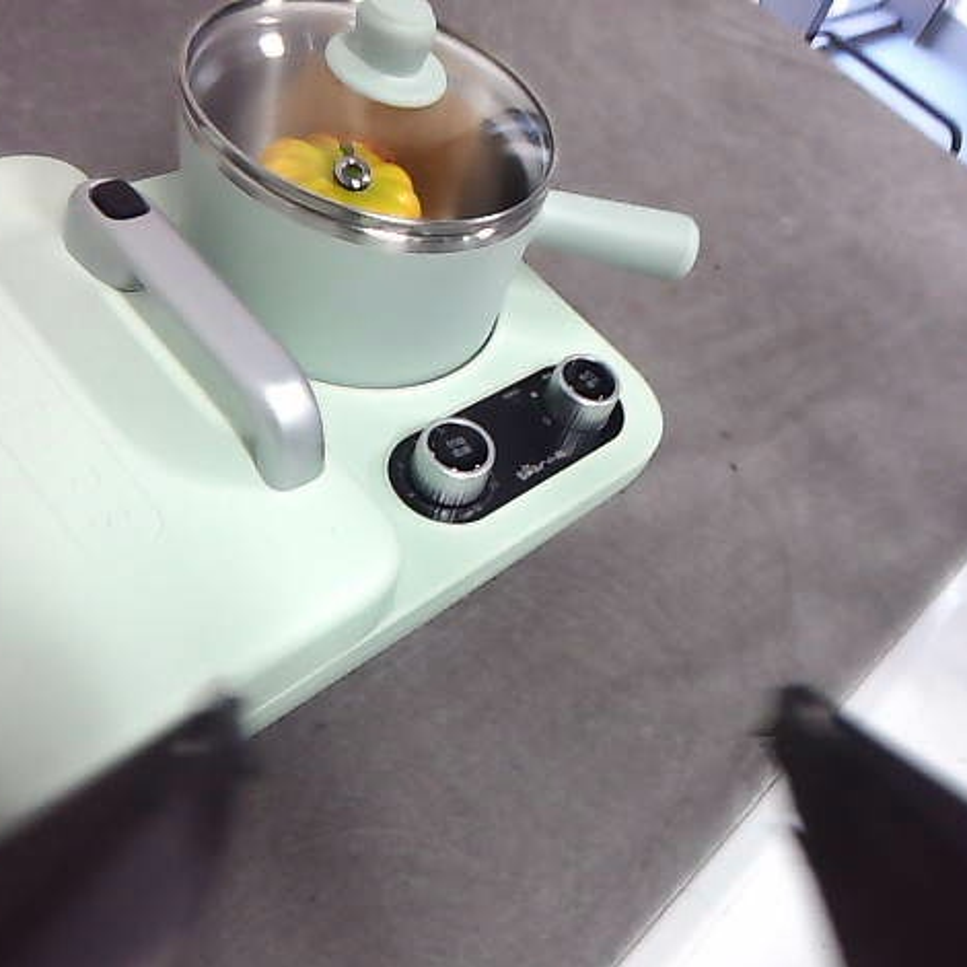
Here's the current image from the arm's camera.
> am I lined up on the lid to within 4cm
Reply YES or NO.
NO
> How far must the jaws travel forward to reach the level of the lid?
28.1cm
